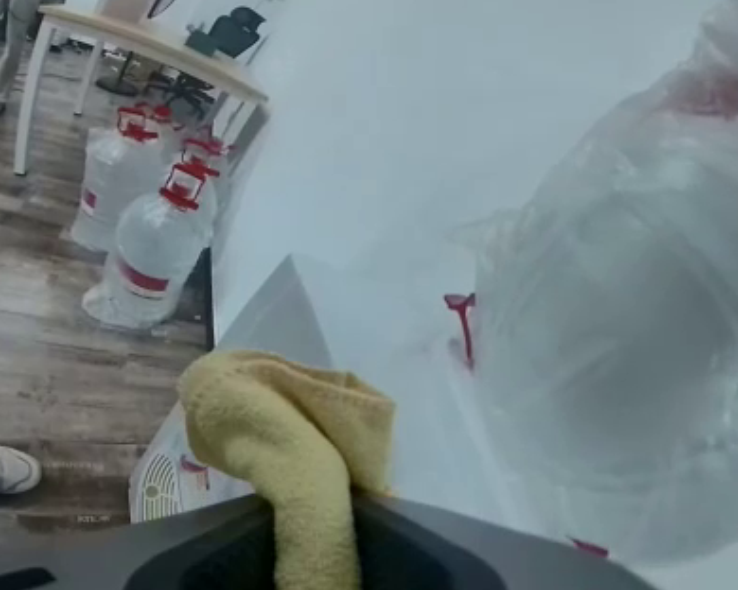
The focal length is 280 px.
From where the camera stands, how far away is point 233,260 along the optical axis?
39.84 inches

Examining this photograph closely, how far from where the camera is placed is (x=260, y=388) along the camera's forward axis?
0.091m

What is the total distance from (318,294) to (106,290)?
102.1 centimetres

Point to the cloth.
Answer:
[294,528]

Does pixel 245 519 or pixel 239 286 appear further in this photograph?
pixel 239 286

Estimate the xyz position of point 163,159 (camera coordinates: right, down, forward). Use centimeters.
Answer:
(-68.8, -51.3, 84.0)

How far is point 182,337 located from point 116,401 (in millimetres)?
351

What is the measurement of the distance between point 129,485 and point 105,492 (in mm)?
71

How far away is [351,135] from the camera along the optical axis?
0.732 metres

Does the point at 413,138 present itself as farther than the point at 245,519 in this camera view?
Yes

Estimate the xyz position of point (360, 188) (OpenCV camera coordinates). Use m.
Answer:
(-0.015, -0.238, 0.644)

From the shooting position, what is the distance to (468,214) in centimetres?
45.7

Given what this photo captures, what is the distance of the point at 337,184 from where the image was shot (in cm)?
70.6

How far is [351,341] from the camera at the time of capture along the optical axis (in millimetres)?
148

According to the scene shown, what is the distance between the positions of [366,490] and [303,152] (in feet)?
3.169

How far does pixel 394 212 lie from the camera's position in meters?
0.557

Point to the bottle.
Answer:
[657, 350]

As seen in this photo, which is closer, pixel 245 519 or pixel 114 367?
pixel 245 519

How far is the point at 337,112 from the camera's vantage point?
32.02 inches
